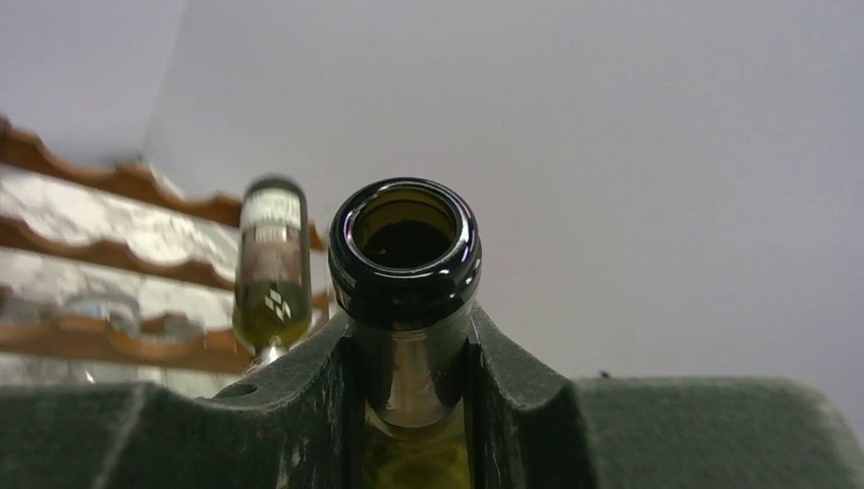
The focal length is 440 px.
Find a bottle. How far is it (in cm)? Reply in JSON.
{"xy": [271, 318], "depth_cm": 40.2}
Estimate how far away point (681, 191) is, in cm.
53.3
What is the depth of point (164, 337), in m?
0.605
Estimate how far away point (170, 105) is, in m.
0.822
